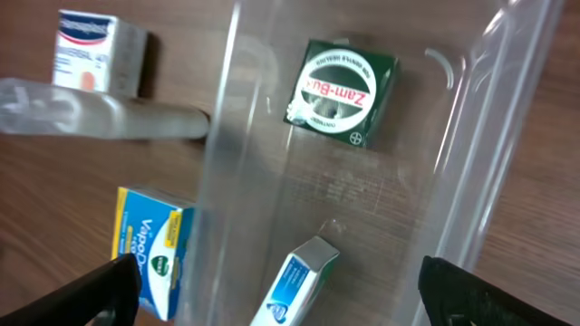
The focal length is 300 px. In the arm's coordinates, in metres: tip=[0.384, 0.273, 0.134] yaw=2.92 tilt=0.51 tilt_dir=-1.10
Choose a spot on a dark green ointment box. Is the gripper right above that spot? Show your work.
Dark green ointment box: at (347, 75)
Spot straight below the gripper: (350, 198)
Offset right in the picture ≈ 0.002 m
Offset up in the picture ≈ 0.088 m
Picture right, in the arm's axes = (cos(yaw), sin(yaw)) = (cos(2.92), sin(2.92)) = (-0.976, 0.220)
Picture up, in the arm's axes = (-sin(yaw), cos(yaw)) = (-0.220, -0.976)
Move = offset right * picture right + offset up * picture up = 0.002 * (-0.976, 0.220) + 0.088 * (-0.220, -0.976) = (-0.021, -0.085) m
Goal = tip + move = (0.384, 0.273) + (-0.021, -0.085) = (0.363, 0.188) m
Distance to move = sqrt((-0.021)^2 + (-0.085)^2) = 0.088 m
Lined up (within 0.02 m)? 0.088 >= 0.02, so no
